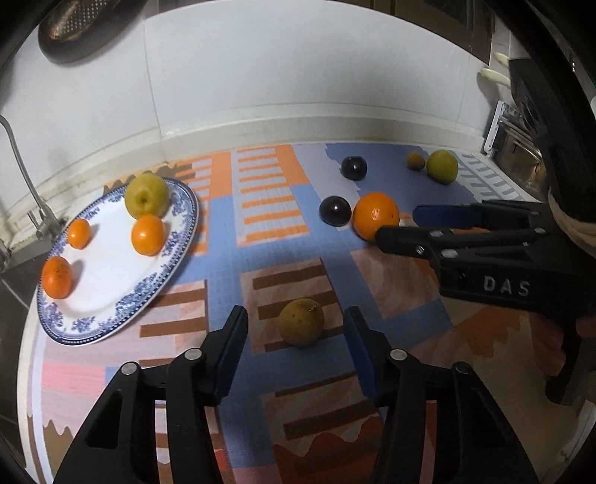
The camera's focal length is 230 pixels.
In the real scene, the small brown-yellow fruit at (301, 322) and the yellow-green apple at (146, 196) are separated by 18 cm, point to point.
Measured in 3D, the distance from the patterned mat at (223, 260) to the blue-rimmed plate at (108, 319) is 10 cm.
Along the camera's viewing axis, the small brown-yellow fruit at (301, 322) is 12 cm out.
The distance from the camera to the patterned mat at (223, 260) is 17 cm.
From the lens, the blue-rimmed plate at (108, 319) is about 12 cm away.
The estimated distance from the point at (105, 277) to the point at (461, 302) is 31 cm.
